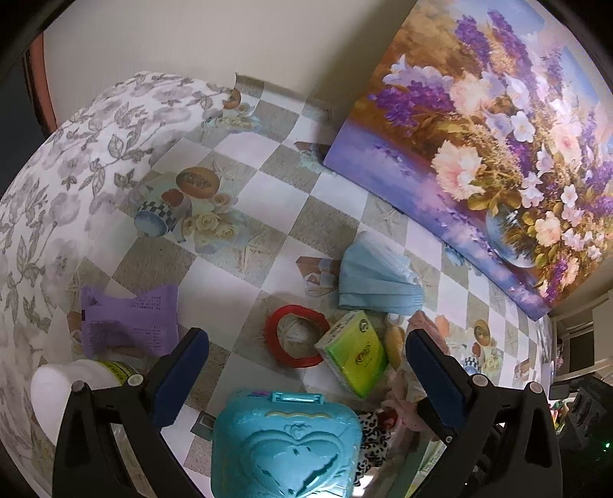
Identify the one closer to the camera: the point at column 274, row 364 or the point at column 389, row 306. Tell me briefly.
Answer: The point at column 274, row 364, it seems.
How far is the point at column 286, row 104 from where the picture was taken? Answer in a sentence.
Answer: Its depth is about 27.9 centimetres.
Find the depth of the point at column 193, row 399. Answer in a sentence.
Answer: It's roughly 15.4 centimetres from the lens.
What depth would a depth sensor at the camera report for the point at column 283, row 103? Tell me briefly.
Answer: 28.0 centimetres, roughly.
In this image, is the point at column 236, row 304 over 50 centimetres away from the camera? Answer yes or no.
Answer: No
